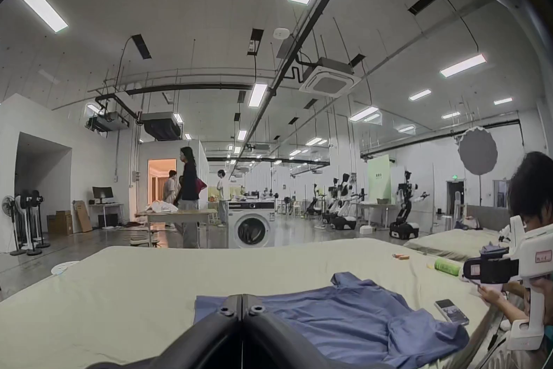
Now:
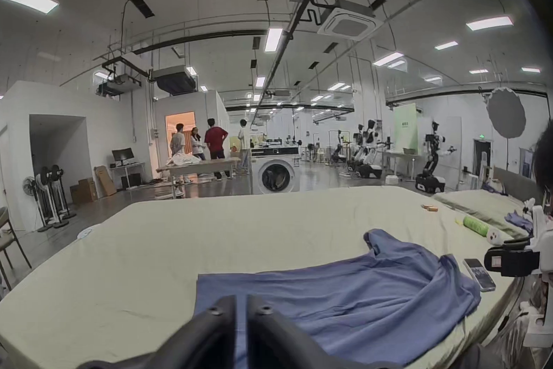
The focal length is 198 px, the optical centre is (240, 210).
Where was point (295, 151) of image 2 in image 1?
[272, 205]
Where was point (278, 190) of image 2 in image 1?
[253, 243]
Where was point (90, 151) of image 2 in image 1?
[71, 184]
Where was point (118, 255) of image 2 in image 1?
[94, 297]
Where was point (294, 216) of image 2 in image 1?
[268, 271]
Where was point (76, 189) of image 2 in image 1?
[53, 219]
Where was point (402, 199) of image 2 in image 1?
[375, 249]
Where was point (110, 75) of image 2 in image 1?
[102, 110]
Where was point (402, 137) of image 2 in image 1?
[376, 188]
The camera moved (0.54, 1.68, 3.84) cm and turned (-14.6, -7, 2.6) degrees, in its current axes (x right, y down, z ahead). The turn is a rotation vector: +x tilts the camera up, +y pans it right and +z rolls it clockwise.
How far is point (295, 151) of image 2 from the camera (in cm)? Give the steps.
In image 1: (272, 205)
Lens distortion: small
With the camera's turn undone = (272, 205) rotated by (14.6, 7, -2.6) degrees = (298, 150)
Disparity in x = 298 - 295 = 3 px, too small to triangulate
Estimated depth ≈ 230.0 cm
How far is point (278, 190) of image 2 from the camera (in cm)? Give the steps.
In image 1: (253, 243)
Lens distortion: small
With the camera's turn undone = (253, 243) rotated by (14.6, 7, -2.6) degrees = (278, 191)
Disparity in y = 191 - 190 = 1 px, too small to triangulate
Estimated depth ≈ 252.4 cm
